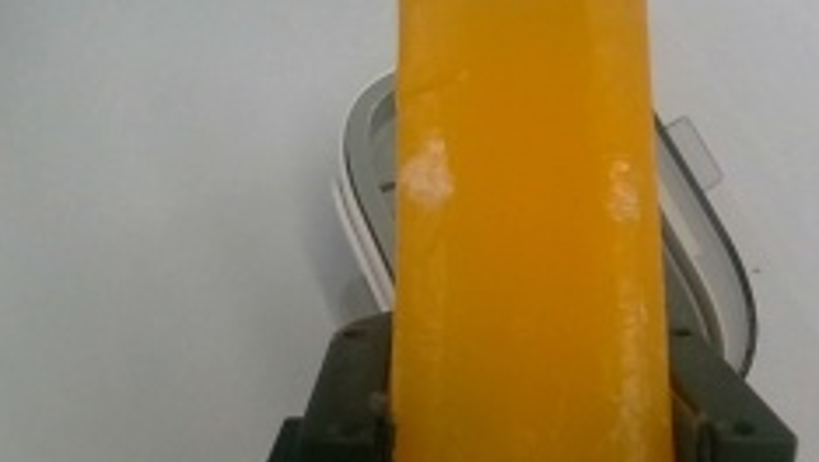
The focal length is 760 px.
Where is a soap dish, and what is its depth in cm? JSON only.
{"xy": [708, 243], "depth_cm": 18.5}
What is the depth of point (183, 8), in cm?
27.4
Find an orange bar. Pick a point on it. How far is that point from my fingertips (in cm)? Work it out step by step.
Where the fingertips would meet: at (506, 376), depth ≈ 11.2 cm
Orange bar: at (523, 348), depth ≈ 8.2 cm
Ahead = object depth - fingertip depth = 8.2 - 11.2 = -3.0 cm
Right of the fingertips ≈ -0.1 cm
Down from the fingertips ≈ -0.5 cm
Straight-line distance = sqrt(ahead^2 + right^2 + down^2) = sqrt((-3.0)^2 + (-0.1)^2 + (-0.5)^2) = 3.0 cm
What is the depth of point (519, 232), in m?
0.084
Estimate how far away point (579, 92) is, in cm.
8.7
